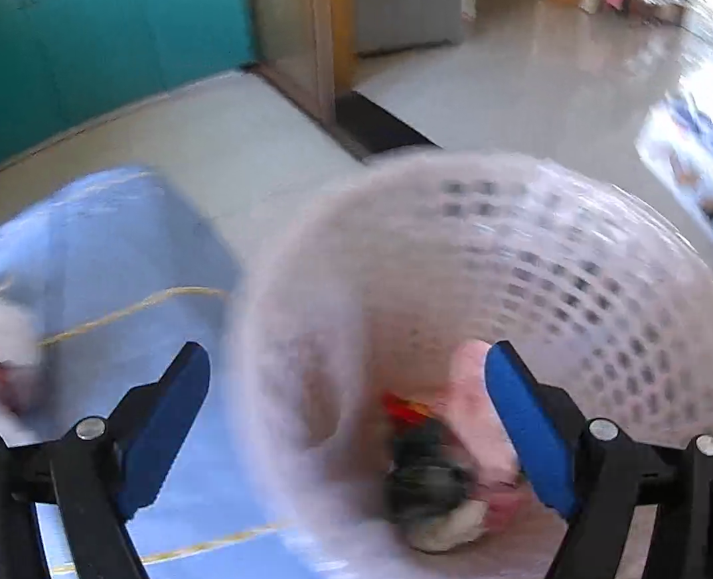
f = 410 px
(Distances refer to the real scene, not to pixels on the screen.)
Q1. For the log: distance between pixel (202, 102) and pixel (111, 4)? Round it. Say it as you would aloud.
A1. Two feet.

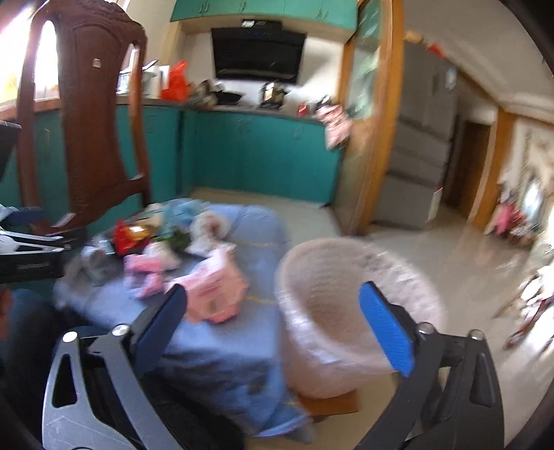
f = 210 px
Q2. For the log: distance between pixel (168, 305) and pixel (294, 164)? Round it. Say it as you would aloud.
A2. Six feet.

